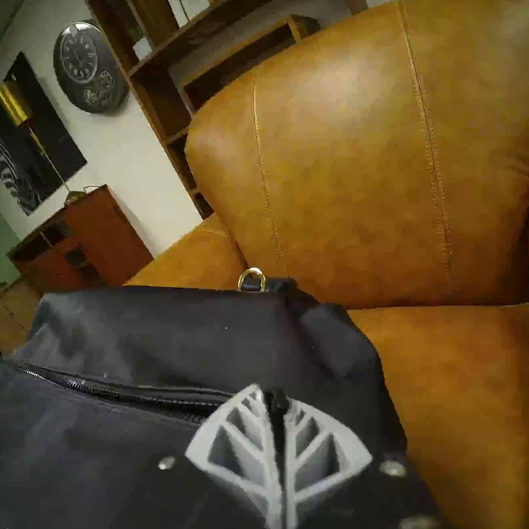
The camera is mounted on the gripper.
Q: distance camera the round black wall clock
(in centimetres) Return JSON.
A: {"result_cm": 164.3}
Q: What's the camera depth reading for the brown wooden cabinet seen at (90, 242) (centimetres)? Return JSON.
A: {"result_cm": 225.8}
